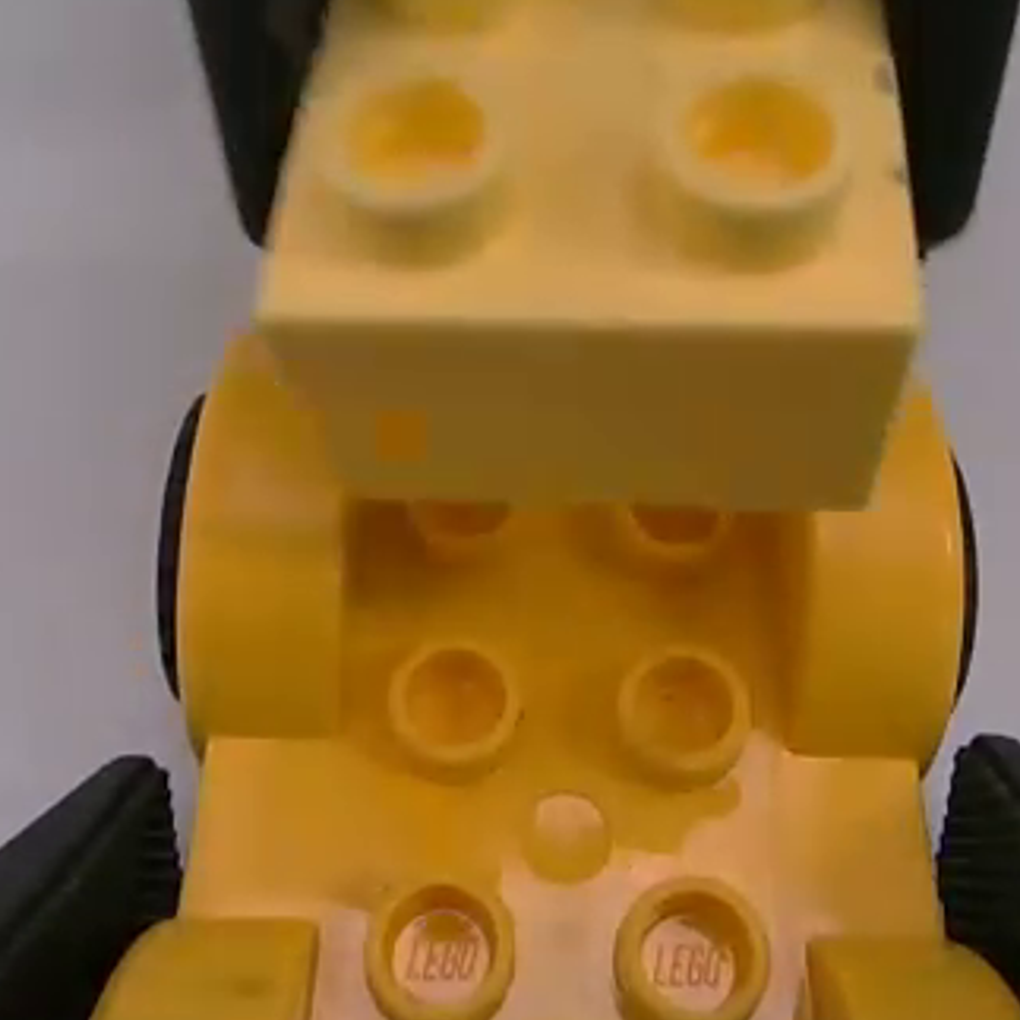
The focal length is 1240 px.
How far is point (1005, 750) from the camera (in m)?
0.088
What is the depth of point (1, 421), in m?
0.131
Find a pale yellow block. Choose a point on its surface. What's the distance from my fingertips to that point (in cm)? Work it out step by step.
Where the fingertips would meet: pixel (560, 819), depth ≈ 9.5 cm
Pale yellow block: pixel (592, 206), depth ≈ 6.3 cm
Forward = object depth - fingertip depth = 6.3 - 9.5 = -3.2 cm
Right of the fingertips ≈ 0.1 cm
Down from the fingertips ≈ -4.3 cm
Total distance = √(forward² + right² + down²) = √((-3.2)² + 0.1² + (-4.3)²) = 5.4 cm
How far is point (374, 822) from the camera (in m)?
0.085
